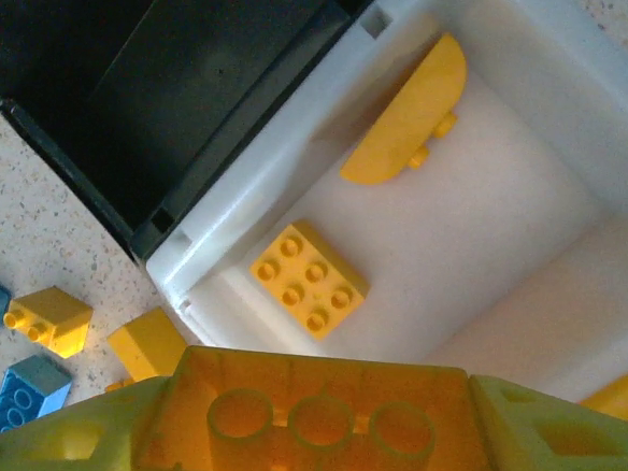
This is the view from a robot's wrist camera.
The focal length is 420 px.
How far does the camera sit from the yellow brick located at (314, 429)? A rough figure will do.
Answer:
8 centimeters
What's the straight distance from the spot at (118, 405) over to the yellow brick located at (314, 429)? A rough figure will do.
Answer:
4 centimeters
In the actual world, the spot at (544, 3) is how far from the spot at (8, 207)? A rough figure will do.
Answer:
29 centimeters
